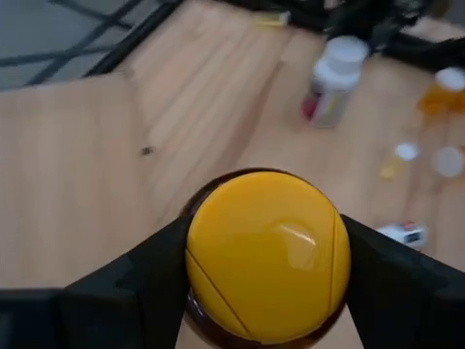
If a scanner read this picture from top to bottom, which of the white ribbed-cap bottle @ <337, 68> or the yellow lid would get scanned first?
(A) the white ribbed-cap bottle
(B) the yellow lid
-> (A) the white ribbed-cap bottle
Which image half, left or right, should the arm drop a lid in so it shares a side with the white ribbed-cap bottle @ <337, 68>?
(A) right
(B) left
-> (A) right
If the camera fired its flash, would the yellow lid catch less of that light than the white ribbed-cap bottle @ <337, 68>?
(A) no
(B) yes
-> (A) no
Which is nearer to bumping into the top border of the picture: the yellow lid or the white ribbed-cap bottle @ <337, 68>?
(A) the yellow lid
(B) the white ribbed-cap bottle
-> (B) the white ribbed-cap bottle
